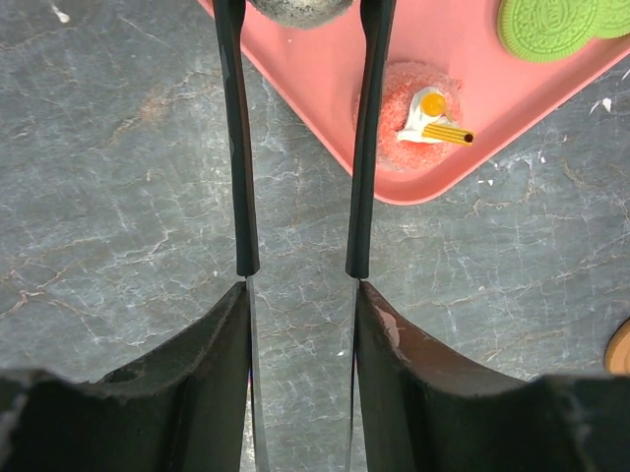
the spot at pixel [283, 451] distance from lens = 35 centimetres.
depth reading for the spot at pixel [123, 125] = 23 centimetres.
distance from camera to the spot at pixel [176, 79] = 22 centimetres.
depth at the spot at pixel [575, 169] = 25 centimetres.
